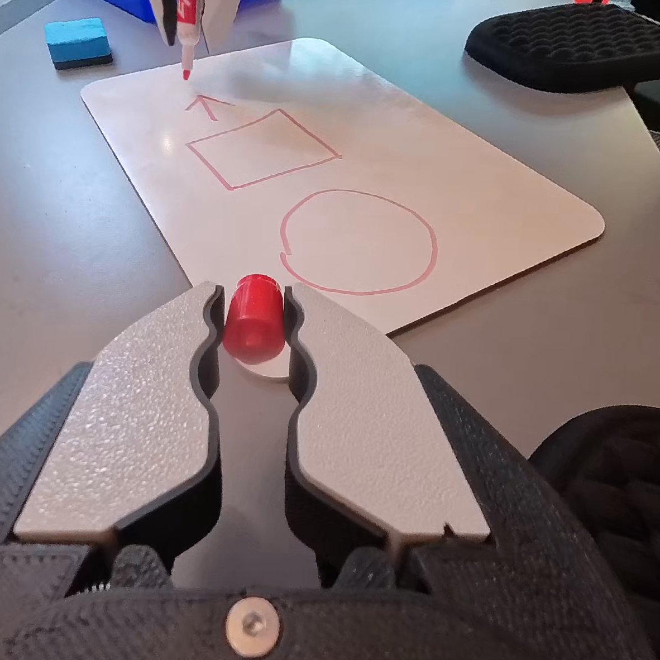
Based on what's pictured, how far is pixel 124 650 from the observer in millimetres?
45

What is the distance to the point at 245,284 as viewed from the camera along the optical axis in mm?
137

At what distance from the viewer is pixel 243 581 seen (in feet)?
0.47

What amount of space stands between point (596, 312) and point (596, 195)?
0.10m

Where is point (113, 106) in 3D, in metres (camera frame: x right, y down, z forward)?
(-0.168, -0.171, 0.316)

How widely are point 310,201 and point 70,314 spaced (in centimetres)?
14.8

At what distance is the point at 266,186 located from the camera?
273 millimetres

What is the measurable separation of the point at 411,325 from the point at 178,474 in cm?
16.4

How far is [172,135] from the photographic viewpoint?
30.0cm

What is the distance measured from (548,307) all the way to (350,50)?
0.32 m

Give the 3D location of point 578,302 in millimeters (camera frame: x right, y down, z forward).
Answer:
(115, -14, 242)

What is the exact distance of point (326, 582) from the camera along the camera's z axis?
0.15 meters

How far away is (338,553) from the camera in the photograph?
0.07 metres

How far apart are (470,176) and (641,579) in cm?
22.7

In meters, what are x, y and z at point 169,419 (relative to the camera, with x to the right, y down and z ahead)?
(-0.030, 0.016, 0.078)

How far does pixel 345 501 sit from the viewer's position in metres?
0.07

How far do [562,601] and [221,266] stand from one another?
0.20 m

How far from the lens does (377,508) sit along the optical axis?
0.227 ft
